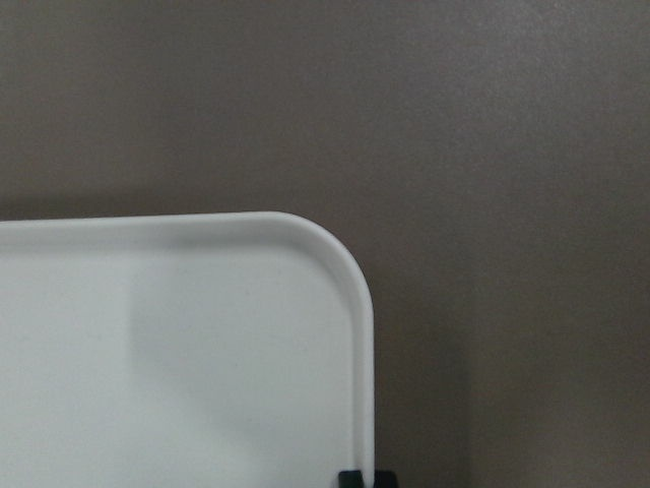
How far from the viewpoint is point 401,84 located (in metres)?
0.172

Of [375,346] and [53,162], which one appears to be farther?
[53,162]

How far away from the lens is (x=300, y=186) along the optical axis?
0.176 m

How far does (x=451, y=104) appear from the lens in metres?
0.169

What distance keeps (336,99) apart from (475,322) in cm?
9.6

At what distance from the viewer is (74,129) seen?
0.621 feet

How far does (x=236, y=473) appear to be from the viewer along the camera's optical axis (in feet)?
0.533

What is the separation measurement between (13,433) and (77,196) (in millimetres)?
91

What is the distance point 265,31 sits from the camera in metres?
0.179

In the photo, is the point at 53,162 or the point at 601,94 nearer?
the point at 601,94

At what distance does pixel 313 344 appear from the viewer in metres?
0.160

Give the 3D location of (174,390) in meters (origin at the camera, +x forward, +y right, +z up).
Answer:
(0.164, -0.053, -0.052)

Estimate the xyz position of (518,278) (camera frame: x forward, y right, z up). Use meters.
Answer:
(0.165, 0.067, -0.012)

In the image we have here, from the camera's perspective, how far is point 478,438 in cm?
16.5

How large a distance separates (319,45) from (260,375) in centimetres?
12.2

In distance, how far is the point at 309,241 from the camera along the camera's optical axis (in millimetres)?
159

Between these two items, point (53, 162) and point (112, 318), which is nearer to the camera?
point (112, 318)

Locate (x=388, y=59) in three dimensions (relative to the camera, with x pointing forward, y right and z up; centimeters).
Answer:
(17.3, 2.3, 6.7)

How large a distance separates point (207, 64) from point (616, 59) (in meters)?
0.148

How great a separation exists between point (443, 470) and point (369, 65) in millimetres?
148

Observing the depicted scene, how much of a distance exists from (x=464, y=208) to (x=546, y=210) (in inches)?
1.10
